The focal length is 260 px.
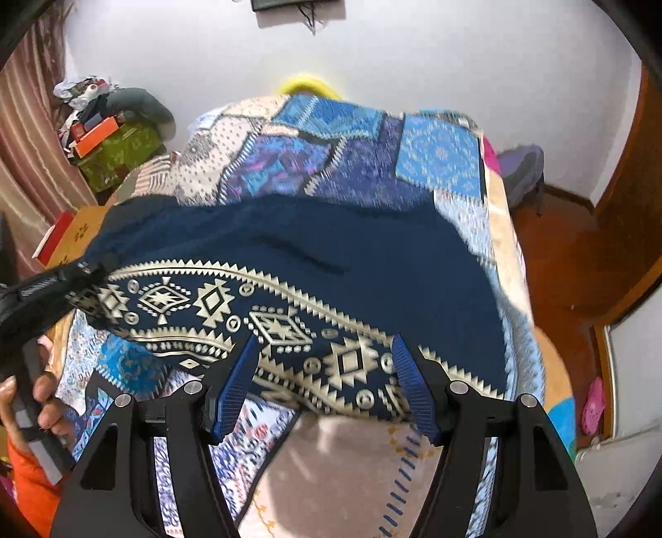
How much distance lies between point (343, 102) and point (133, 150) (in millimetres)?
1322

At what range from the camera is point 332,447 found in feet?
0.533

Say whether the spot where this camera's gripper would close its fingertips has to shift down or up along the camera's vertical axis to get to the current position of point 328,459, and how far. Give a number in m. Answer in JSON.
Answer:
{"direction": "down", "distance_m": 0.102}

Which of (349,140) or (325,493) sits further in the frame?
(349,140)

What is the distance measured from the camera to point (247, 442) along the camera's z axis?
17.5 cm

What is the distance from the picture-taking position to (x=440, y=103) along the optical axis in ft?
3.229

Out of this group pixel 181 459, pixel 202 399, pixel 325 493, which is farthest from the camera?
pixel 325 493

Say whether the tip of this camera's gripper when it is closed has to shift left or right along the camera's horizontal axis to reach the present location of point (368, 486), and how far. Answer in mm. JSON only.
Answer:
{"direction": "right", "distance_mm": 31}

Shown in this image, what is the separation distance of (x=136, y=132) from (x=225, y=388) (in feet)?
5.579

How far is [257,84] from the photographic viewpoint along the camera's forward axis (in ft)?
3.389

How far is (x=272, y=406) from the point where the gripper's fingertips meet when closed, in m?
0.119

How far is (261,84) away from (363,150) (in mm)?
1013

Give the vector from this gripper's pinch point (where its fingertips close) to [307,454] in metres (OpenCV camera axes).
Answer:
(-0.013, 0.101, 0.030)

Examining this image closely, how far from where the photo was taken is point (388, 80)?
37.40 inches

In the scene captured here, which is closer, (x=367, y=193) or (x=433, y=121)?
(x=367, y=193)

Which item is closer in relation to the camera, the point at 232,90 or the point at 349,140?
the point at 349,140

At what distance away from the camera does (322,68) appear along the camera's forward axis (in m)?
0.944

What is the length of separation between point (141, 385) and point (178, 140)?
64.36 inches

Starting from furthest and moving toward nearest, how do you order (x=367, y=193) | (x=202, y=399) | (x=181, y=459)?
(x=367, y=193) → (x=202, y=399) → (x=181, y=459)

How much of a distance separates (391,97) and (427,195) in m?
0.952

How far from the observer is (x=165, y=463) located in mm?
160

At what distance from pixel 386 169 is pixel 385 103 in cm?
91.2

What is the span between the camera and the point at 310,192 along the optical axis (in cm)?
34.5

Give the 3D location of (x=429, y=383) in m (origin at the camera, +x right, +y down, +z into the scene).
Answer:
(0.037, 0.038, 0.078)

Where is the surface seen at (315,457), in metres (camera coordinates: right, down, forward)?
(-0.005, 0.139, 0.156)

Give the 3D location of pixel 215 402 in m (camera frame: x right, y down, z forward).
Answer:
(-0.034, 0.041, 0.069)

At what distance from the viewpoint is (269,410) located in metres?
0.200
